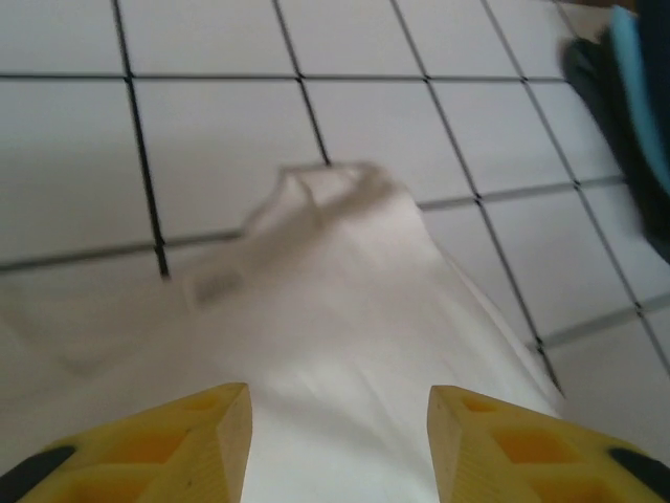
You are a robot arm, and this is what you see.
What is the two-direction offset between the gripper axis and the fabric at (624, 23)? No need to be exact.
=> 240 mm to the right, then 92 mm up
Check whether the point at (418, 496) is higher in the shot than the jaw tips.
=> No
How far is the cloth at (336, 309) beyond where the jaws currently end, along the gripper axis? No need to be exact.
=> Approx. 108 mm
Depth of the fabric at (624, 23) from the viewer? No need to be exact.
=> Approx. 343 mm
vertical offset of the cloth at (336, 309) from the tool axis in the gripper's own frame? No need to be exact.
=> 47 mm down
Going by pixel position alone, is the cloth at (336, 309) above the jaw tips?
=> Yes
